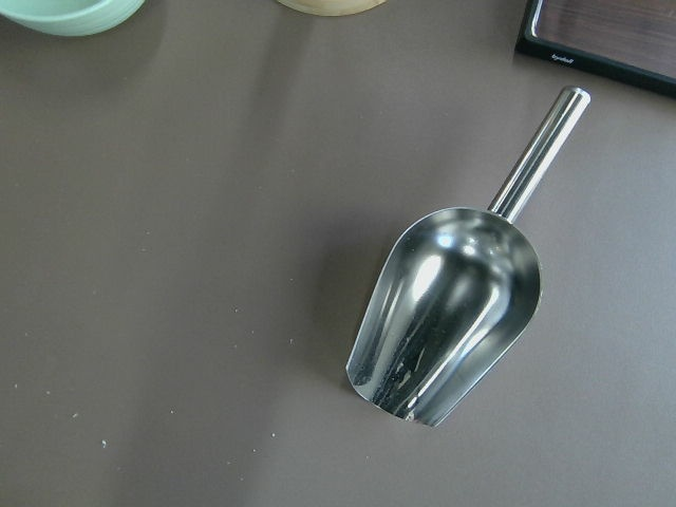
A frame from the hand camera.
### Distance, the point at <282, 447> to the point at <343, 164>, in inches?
7.8 inches

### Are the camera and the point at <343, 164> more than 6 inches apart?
Yes

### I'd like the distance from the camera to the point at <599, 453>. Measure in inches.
13.0 inches

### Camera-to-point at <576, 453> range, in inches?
13.0 inches

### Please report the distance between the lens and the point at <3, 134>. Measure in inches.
13.6 inches

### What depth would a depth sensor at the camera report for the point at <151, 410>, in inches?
12.9 inches

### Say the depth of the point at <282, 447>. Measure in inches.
12.8 inches

